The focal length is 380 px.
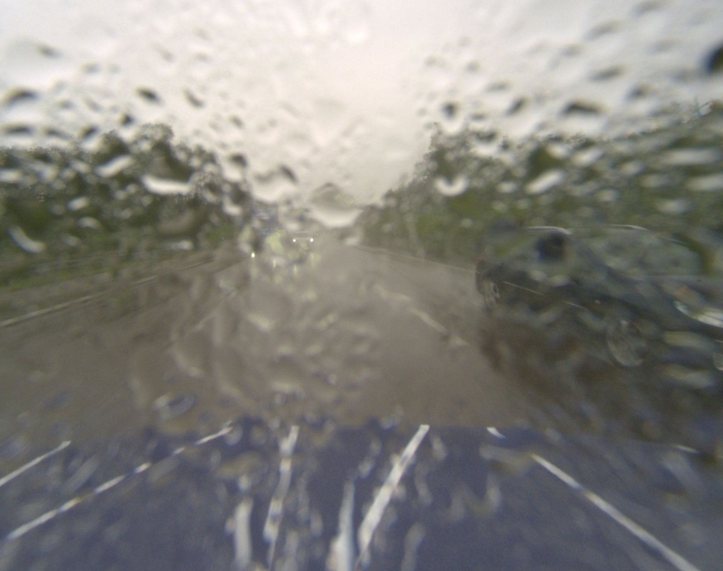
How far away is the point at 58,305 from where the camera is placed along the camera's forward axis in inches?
339

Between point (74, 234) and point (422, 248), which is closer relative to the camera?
point (422, 248)

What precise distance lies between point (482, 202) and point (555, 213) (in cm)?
5350

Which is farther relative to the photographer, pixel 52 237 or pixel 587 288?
pixel 52 237

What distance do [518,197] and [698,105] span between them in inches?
847

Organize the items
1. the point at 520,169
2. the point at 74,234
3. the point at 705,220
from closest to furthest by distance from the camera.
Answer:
the point at 705,220 < the point at 74,234 < the point at 520,169

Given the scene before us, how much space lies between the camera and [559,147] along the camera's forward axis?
45.1m

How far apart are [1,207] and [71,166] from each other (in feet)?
42.1

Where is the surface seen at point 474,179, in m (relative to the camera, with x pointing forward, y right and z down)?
(79.65, 21.76, -21.76)

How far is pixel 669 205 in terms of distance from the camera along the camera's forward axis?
26.2 ft

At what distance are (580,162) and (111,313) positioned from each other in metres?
48.3

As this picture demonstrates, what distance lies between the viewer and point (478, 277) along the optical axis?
7.25 m

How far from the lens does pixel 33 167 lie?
2121 inches

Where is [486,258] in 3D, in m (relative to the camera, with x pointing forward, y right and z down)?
(2.65, 0.77, -0.19)

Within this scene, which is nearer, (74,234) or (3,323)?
(3,323)

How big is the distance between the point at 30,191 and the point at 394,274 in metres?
69.5

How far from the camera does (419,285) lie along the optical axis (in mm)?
11002

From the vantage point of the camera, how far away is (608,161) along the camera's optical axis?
41.5 meters

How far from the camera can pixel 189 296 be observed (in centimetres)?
984

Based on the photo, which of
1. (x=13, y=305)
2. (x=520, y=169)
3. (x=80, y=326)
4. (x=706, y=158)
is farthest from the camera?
(x=520, y=169)

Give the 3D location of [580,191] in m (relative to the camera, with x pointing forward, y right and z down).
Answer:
(43.91, 22.39, -10.29)

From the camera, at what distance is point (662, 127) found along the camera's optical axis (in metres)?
35.6

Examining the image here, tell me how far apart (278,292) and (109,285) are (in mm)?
6690
